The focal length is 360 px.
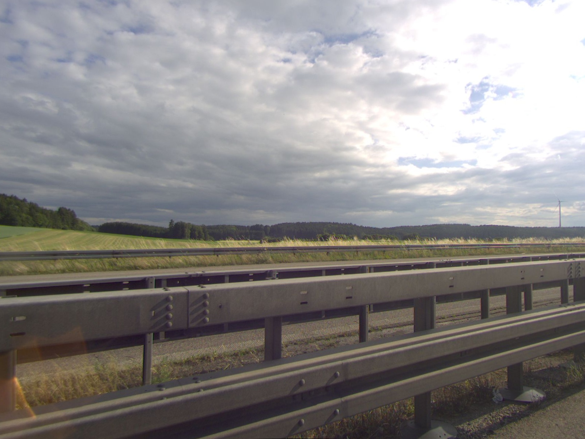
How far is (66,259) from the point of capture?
43.7ft

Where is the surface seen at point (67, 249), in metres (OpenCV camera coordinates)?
(-8.24, 1.07, 13.33)

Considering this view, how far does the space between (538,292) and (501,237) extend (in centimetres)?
1988

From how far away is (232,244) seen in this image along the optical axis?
16.4 metres

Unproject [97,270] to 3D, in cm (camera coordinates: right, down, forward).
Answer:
(-680, 170, 1271)

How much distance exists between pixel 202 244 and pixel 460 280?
1027 centimetres

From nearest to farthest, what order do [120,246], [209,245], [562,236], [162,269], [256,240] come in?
1. [162,269]
2. [120,246]
3. [209,245]
4. [256,240]
5. [562,236]

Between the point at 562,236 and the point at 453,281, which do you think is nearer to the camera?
the point at 453,281

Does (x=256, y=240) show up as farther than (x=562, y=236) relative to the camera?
No

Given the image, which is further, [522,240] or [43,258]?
[522,240]

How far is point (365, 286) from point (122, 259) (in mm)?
9794

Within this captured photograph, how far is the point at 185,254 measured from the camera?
15463mm

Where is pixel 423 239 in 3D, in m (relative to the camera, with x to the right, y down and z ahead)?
(8.75, 1.31, 23.91)

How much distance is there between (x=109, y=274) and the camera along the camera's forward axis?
11221mm

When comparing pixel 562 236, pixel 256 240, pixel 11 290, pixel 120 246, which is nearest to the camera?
pixel 11 290

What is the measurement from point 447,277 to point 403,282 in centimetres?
224

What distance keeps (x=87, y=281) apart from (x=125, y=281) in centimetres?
97

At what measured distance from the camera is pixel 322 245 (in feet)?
61.9

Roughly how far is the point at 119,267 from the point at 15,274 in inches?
124

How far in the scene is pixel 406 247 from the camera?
22.0 metres

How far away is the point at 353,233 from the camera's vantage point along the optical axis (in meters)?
21.7

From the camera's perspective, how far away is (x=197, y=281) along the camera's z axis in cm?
1033

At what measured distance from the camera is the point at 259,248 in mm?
17077
